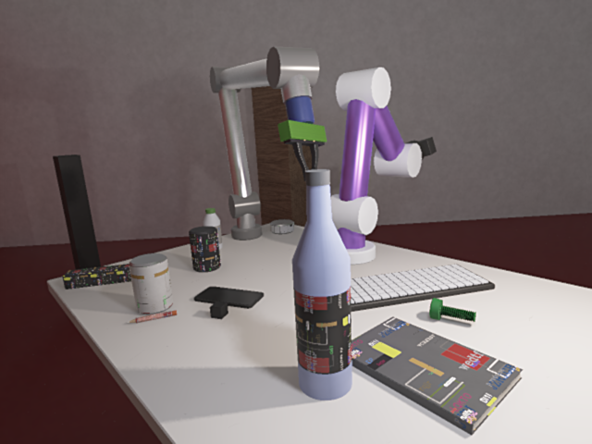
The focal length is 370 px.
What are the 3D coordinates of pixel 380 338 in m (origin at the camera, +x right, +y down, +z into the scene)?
(0.138, 0.190, 0.612)

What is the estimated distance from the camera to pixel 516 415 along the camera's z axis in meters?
0.455

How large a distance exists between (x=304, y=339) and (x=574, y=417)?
1.099 feet

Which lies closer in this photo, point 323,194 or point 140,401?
point 323,194

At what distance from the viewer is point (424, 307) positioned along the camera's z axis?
28.96 inches

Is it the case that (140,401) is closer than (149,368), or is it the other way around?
(140,401)

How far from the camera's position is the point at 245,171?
126.0 centimetres

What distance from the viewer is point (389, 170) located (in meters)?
1.116

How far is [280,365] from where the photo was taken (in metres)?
0.577

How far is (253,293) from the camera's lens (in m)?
0.821

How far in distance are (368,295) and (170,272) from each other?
0.537m

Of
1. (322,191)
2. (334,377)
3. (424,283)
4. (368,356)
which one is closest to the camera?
(322,191)

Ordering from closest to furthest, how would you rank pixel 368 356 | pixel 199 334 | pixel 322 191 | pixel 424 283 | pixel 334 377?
pixel 322 191, pixel 334 377, pixel 368 356, pixel 199 334, pixel 424 283

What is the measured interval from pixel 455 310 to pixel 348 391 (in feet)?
0.893

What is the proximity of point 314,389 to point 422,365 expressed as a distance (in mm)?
161

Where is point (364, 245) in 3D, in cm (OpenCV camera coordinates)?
(18.7, 6.4, 101.6)

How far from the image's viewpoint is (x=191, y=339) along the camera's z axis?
666 millimetres

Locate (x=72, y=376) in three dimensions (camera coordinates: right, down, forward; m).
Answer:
(-0.983, 0.678, 1.646)

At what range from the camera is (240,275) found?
95.5 centimetres

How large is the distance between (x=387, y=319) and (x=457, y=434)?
27.3 cm

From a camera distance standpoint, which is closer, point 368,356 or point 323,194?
point 323,194

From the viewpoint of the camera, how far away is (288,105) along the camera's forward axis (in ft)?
2.576

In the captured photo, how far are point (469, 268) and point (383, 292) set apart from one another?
28.7 cm
